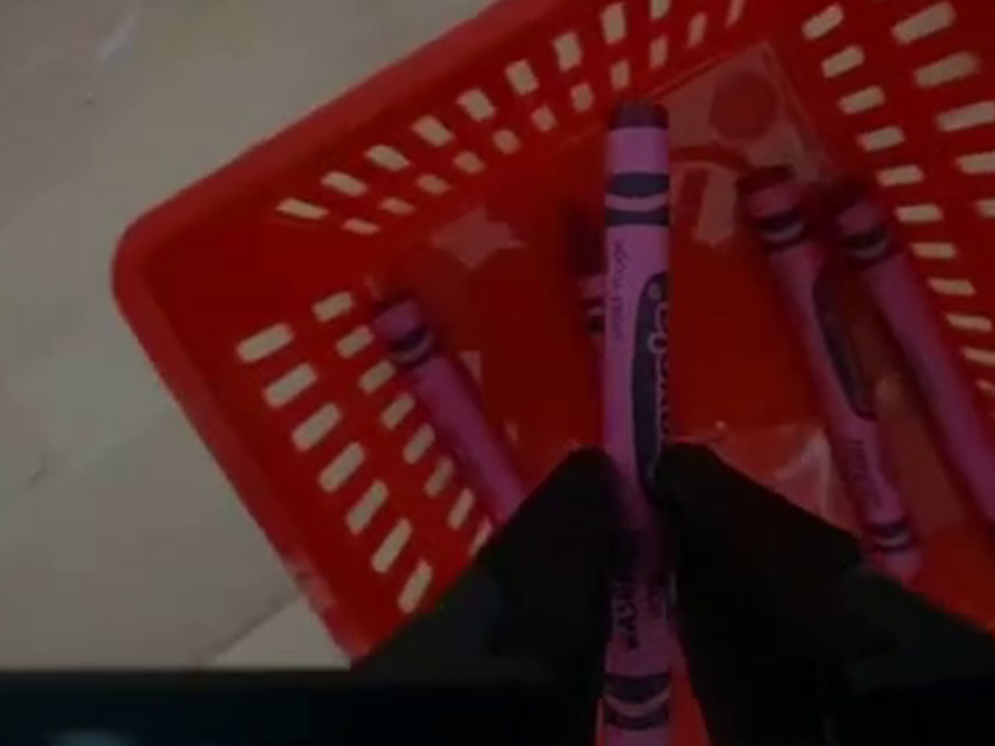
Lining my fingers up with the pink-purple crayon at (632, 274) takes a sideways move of 0.3 centimeters left.
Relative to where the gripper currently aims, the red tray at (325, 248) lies 5.0 centimeters left and 2.1 centimeters up.
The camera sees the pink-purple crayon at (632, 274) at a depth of 9.7 centimeters.
